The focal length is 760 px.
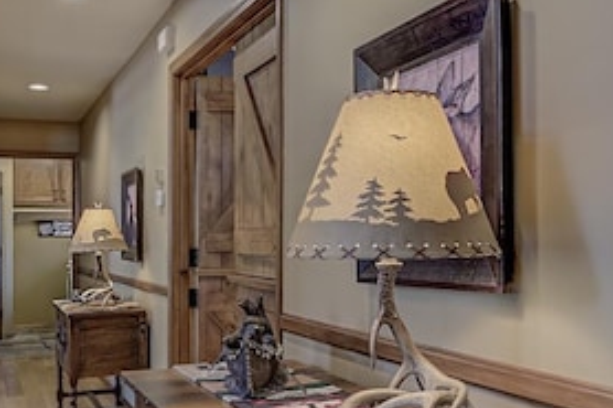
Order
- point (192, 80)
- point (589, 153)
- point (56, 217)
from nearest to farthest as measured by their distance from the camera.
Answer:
1. point (589, 153)
2. point (192, 80)
3. point (56, 217)

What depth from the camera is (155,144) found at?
4851 mm

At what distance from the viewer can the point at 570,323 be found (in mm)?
1337

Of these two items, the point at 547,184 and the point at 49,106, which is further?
the point at 49,106

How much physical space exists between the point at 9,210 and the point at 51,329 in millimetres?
1734

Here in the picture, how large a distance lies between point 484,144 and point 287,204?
47.7 inches

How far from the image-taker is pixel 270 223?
10.7ft

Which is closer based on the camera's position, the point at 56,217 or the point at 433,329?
the point at 433,329

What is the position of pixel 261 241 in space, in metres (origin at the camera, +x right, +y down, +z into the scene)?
(-0.20, 0.17, 3.33)

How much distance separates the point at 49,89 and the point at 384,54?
542cm

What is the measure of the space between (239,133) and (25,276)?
7.85 meters

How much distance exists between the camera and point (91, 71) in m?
6.03

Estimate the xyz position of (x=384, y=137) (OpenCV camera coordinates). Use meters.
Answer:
(0.13, -0.11, 1.27)

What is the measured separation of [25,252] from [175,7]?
723cm

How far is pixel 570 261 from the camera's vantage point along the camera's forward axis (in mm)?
1344

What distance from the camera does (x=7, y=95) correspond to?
6.98m

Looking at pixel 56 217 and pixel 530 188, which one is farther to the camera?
pixel 56 217

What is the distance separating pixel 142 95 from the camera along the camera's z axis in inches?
205

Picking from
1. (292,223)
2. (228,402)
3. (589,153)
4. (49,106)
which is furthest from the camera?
(49,106)

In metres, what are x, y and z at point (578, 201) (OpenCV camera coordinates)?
(0.48, 0.00, 1.33)

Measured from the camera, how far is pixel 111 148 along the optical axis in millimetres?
6465

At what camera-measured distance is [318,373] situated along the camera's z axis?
2.06 m

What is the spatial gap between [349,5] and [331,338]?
97cm
